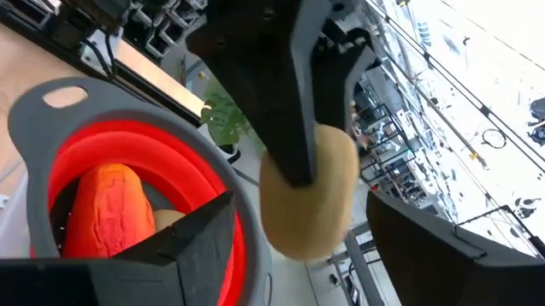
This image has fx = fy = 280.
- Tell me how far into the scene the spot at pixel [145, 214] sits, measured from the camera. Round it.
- 21 centimeters
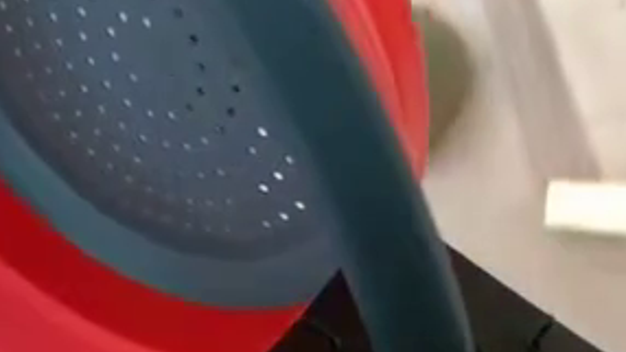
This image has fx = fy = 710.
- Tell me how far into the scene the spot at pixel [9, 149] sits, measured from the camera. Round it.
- 18 centimeters
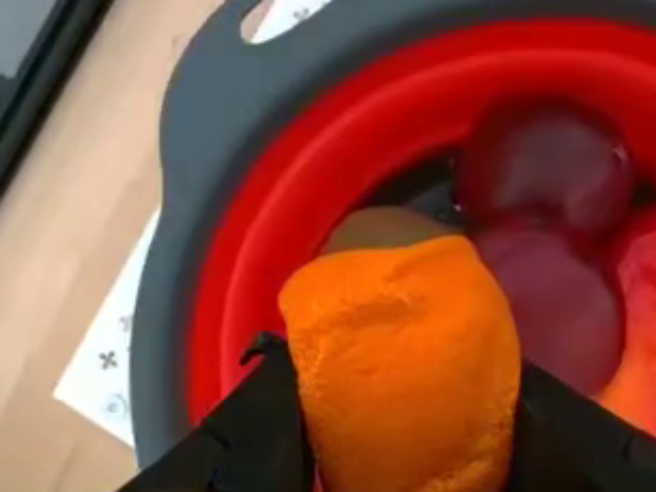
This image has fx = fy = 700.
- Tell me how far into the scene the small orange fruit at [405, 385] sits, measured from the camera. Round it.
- 9 centimeters
